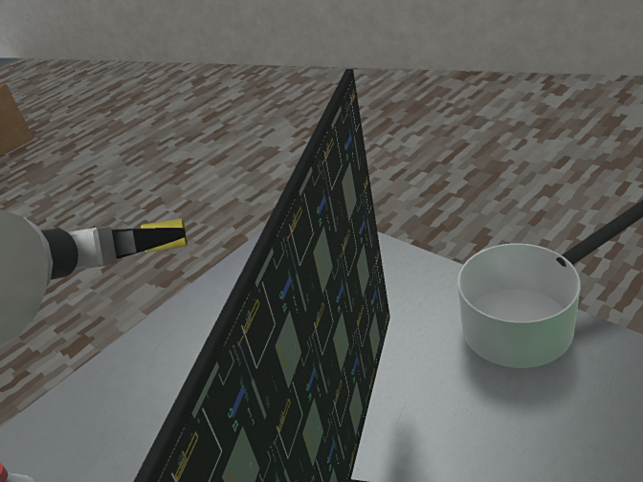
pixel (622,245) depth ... 2171mm
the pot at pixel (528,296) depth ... 1036mm
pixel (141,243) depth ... 641mm
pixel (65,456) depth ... 952mm
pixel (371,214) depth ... 771mm
